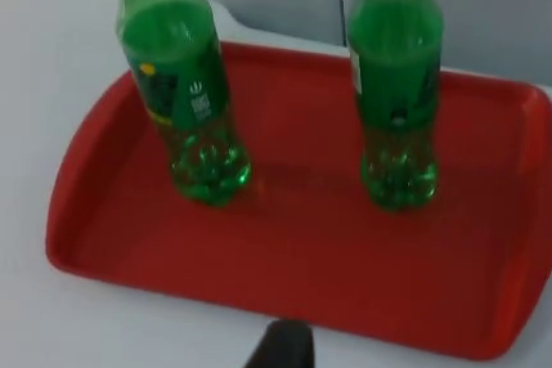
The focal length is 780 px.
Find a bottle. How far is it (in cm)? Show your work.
Location: (166, 32)
Edge pixels: (131, 69), (217, 36)
Size in the image = √((217 − 131)² + (69 − 36)²) = 92 px
Actual size ≈ 5.8 cm
Distance from the camera = focal length × actual size / size in the image = 780 × 5.8 / 92 = 49.2 cm
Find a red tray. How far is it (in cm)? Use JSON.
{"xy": [444, 277], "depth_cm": 56.4}
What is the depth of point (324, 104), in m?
0.686
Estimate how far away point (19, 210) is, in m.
0.632
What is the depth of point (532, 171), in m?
0.616
